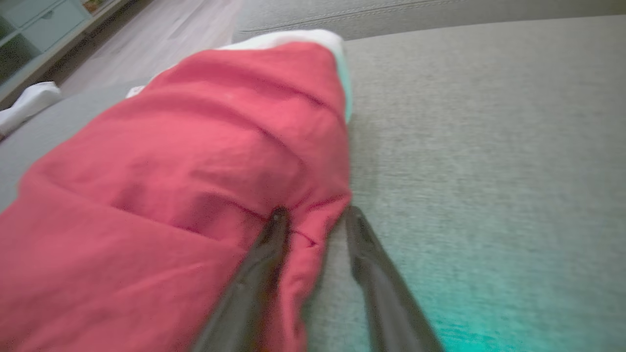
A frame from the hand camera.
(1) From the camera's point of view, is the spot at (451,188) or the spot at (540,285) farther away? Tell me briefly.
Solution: I'd go with the spot at (451,188).
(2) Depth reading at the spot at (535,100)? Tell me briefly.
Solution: About 11.7 cm.
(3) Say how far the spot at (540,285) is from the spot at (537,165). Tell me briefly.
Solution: Just about 5.1 cm.
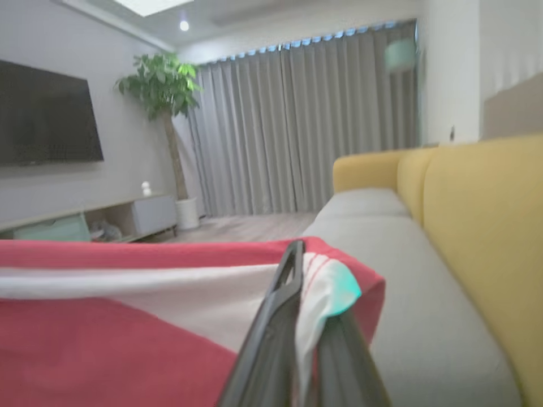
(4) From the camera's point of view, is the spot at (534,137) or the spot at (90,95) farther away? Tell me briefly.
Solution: I'd go with the spot at (90,95).
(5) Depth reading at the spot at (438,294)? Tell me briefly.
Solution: About 57.2 cm.
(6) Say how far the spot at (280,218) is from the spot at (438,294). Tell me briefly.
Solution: Just about 288.2 cm.
